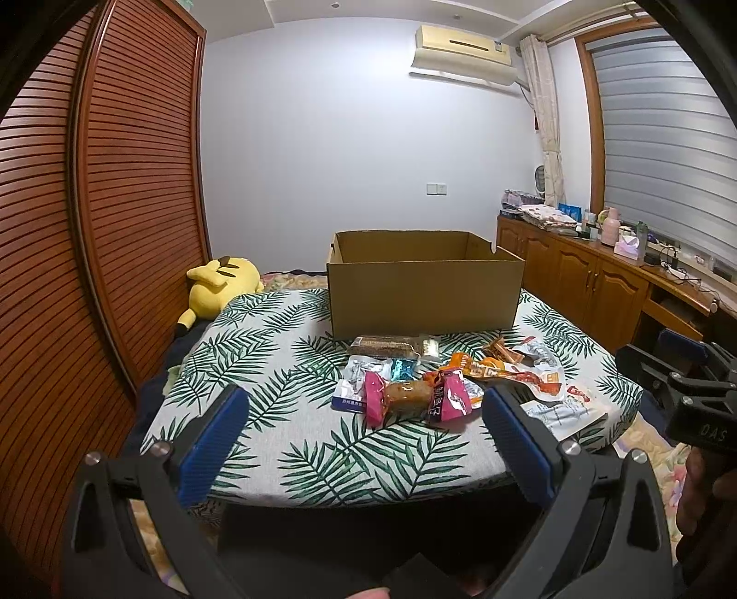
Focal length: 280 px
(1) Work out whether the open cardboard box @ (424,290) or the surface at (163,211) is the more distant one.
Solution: the surface at (163,211)
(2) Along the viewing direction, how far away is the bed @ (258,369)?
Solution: about 36.0 centimeters
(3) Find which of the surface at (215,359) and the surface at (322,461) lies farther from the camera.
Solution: the surface at (215,359)
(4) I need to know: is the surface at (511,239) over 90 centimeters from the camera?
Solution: yep
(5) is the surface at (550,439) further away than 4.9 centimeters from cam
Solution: yep
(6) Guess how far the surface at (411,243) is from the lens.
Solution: about 60.1 centimeters
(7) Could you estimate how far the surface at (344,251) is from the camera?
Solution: about 59.8 centimeters
